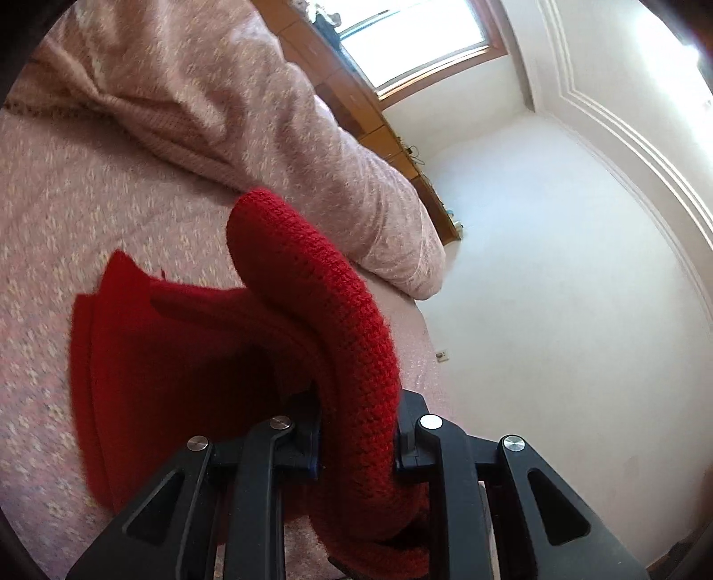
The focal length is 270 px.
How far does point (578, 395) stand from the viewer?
1204 millimetres

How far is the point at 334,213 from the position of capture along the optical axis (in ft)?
1.39

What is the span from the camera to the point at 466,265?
194.6cm

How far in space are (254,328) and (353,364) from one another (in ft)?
0.13

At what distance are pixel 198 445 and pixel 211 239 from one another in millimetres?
266

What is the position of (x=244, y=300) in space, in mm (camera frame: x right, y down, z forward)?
(-42, 0, 96)

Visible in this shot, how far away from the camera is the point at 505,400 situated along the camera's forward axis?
1.48m

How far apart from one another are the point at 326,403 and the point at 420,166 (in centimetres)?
289.9

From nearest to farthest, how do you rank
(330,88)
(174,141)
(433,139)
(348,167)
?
(174,141) < (348,167) < (330,88) < (433,139)

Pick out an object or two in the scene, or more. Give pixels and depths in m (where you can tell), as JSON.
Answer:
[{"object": "folded red knit garment", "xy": [187, 370]}, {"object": "pink floral bed", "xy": [40, 250]}, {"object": "white wall", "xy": [557, 268], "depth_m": 1.521}]

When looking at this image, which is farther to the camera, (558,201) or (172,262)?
(558,201)

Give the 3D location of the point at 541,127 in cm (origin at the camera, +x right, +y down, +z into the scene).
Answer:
(185.2, -172.1, 187.7)

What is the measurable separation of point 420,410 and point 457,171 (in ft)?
8.80

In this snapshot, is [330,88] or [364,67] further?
[364,67]

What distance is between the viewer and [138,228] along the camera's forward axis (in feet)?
0.63

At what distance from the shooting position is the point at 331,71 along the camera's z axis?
1.46 metres

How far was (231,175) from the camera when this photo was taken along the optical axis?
28.9 cm

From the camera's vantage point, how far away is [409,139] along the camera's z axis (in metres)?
2.38
